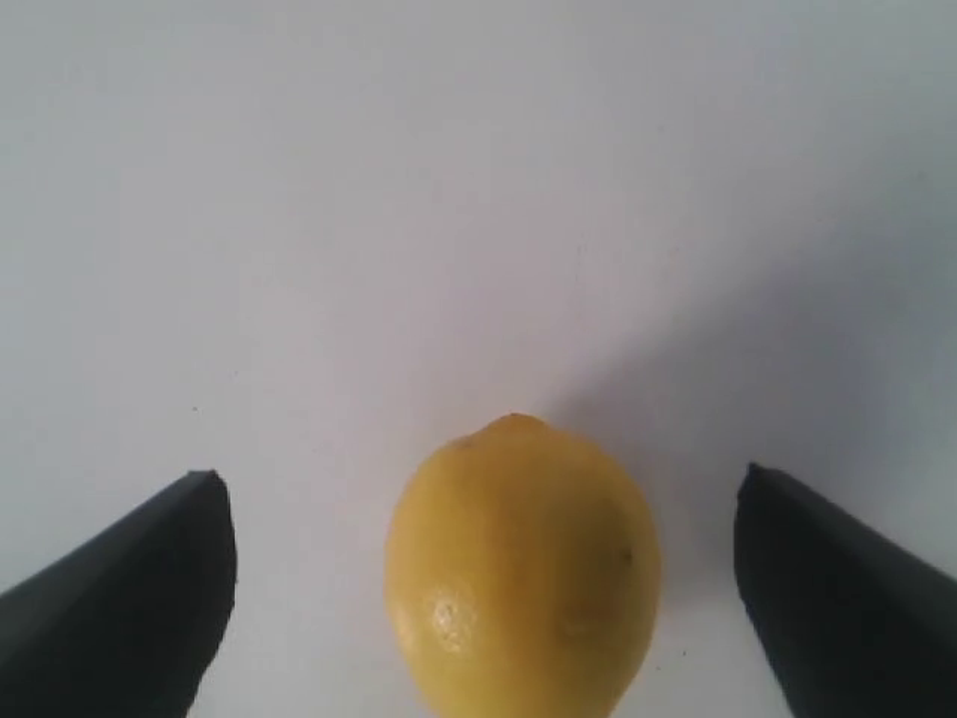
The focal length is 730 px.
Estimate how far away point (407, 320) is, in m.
0.201
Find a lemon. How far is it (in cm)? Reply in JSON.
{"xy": [524, 561], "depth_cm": 13.7}
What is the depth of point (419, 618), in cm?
14.4
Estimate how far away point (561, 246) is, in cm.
20.1
